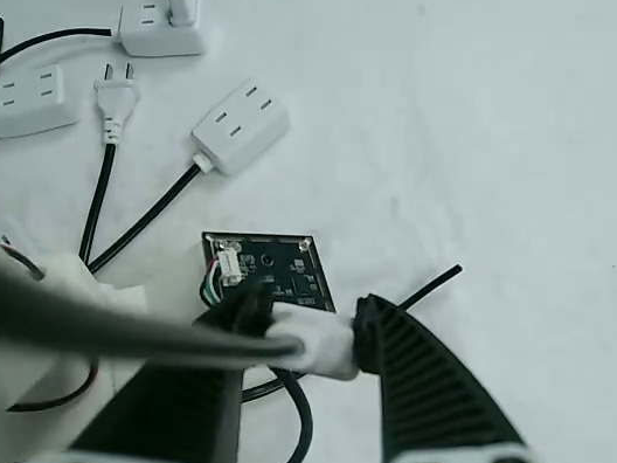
<question>Could you estimate how far the point at x=220, y=192 is from the camera?</question>
<answer>28.6 cm.</answer>
<question>Could you estimate how far the point at x=97, y=96 is from the camera?</question>
<answer>30.0 cm.</answer>
<question>Could you estimate how far the point at x=167, y=173 is from the camera?</question>
<answer>29.2 cm.</answer>
<question>Could you estimate how far the point at x=435, y=346 is from the camera?</question>
<answer>11.0 cm.</answer>
<question>Could you estimate how far the point at x=283, y=388 is from the camera?</question>
<answer>24.5 cm.</answer>
<question>Could you estimate how far the point at x=152, y=385 is from the camera?</question>
<answer>9.8 cm.</answer>
<question>What is the true 3D distance from the point at x=152, y=385 to the point at x=220, y=192?</question>
<answer>19.4 cm.</answer>
<question>How far off is the point at x=97, y=96 from the point at x=283, y=388?</question>
<answer>19.0 cm.</answer>
